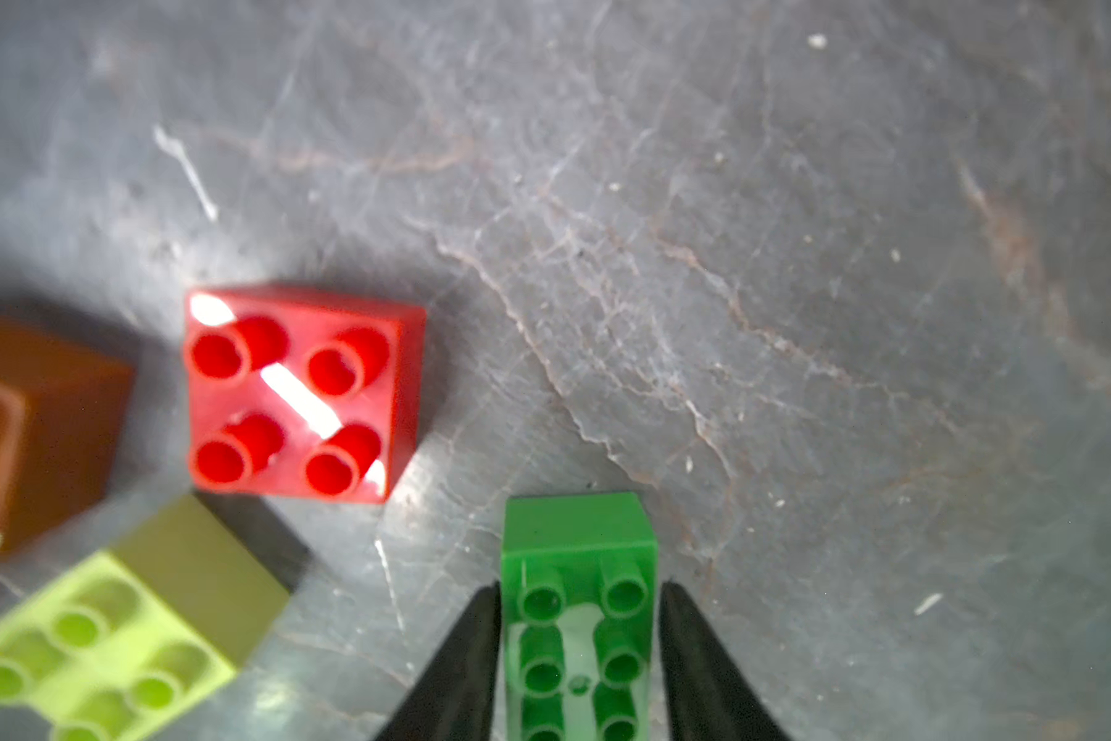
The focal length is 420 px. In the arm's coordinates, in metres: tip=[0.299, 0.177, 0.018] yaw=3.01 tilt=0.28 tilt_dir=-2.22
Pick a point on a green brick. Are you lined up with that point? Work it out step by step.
Green brick: at (578, 544)
Spot straight below the gripper: (584, 607)
Offset right in the image ≈ -0.003 m
Offset up in the image ≈ 0.020 m
Image right, in the arm's axes = (cos(yaw), sin(yaw)) = (cos(3.01), sin(3.01)) = (-0.991, 0.131)
Image up, in the arm's axes = (-sin(yaw), cos(yaw)) = (-0.131, -0.991)
Move = offset right * image right + offset up * image up = -0.003 * (-0.991, 0.131) + 0.020 * (-0.131, -0.991) = (0.000, -0.020) m
Target = tip + move = (0.299, 0.177) + (0.000, -0.020) = (0.299, 0.157) m
Distance to move = sqrt(0.000^2 + (-0.020)^2) = 0.02000 m
Lined up (within 0.02 m)? 0.02000 >= 0.02, so no
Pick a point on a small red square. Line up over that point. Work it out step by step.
Small red square: at (302, 361)
Spot straight below the gripper: (584, 607)
Offset right in the image ≈ -0.046 m
Offset up in the image ≈ 0.057 m
Image right, in the arm's axes = (cos(yaw), sin(yaw)) = (cos(3.01), sin(3.01)) = (-0.991, 0.131)
Image up, in the arm's axes = (-sin(yaw), cos(yaw)) = (-0.131, -0.991)
Move = offset right * image right + offset up * image up = -0.046 * (-0.991, 0.131) + 0.057 * (-0.131, -0.991) = (0.038, -0.063) m
Target = tip + move = (0.299, 0.177) + (0.038, -0.063) = (0.337, 0.114) m
Distance to move = sqrt(0.038^2 + (-0.063)^2) = 0.074 m
Lined up before the move (within 0.02 m)? 0.074 >= 0.02, so no
